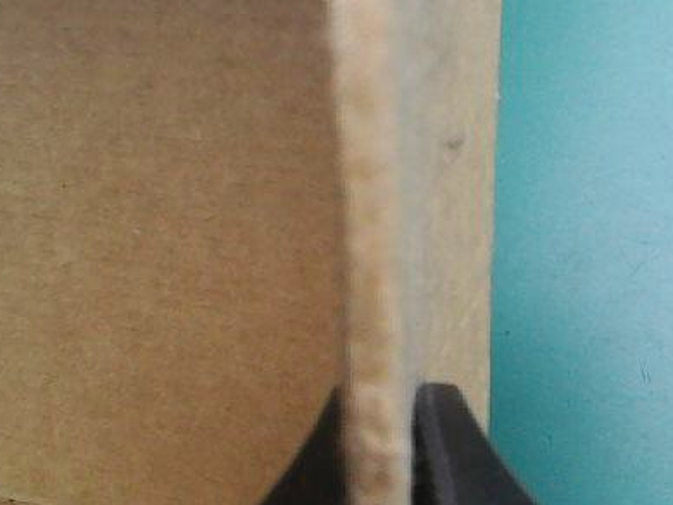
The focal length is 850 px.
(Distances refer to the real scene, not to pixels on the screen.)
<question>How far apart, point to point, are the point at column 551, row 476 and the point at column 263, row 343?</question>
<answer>~19.4 cm</answer>
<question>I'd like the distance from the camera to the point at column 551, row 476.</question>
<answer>~34.5 cm</answer>
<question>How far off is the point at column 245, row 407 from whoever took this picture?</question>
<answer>~20.1 cm</answer>
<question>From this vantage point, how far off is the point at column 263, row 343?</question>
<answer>~19.6 cm</answer>
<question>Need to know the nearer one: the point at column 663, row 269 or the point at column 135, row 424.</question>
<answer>the point at column 135, row 424</answer>
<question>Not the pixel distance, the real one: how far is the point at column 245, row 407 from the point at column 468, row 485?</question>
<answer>~11.6 cm</answer>
